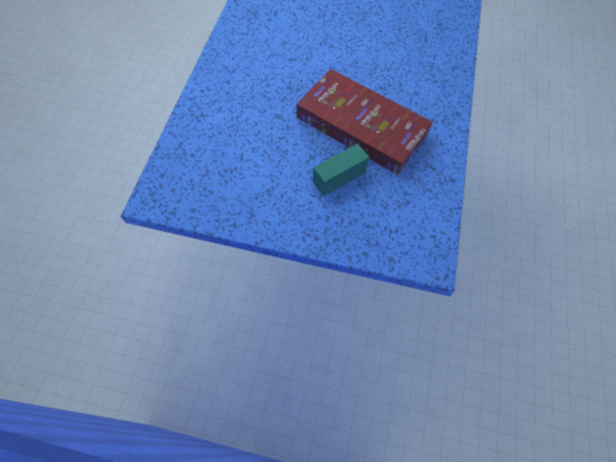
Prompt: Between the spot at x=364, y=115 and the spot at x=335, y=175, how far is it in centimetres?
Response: 16 centimeters

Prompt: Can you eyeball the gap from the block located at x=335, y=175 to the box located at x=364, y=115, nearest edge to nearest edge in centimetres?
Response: 2 centimeters

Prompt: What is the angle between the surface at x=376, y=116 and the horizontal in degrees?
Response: 0°

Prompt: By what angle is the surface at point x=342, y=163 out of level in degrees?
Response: 0°

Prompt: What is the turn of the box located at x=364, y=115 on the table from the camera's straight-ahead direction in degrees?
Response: 55°

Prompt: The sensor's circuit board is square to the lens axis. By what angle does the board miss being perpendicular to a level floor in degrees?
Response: 63°

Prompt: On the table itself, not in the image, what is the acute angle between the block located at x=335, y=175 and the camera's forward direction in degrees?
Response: 56°

